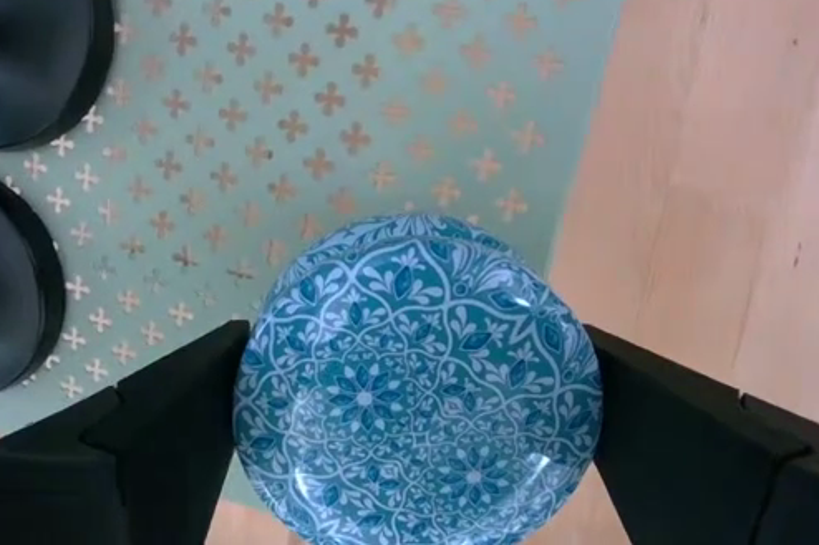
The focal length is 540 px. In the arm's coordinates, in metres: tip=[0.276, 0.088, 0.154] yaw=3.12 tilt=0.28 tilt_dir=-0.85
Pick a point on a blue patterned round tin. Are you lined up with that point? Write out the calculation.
Blue patterned round tin: at (418, 380)
Where the gripper would land: (406, 345)
Error right in the image ≈ 0.004 m
Error up in the image ≈ 0.001 m
Image right, in the arm's axes = (cos(yaw), sin(yaw)) = (cos(3.12), sin(3.12)) = (-1.000, 0.022)
Image up, in the arm's axes = (-sin(yaw), cos(yaw)) = (-0.022, -1.000)
Move = error right × image right + error up × image up = 0.004 × (-1.000, 0.022) + 0.001 × (-0.022, -1.000) = (-0.004, -0.001) m
New position = tip + move = (0.276, 0.088) + (-0.004, -0.001) = (0.272, 0.087) m
Length of the move = √((-0.004)² + (-0.001)²) = 0.004 m
Lined up (within 0.02 m)? 0.004 < 0.02, so yes
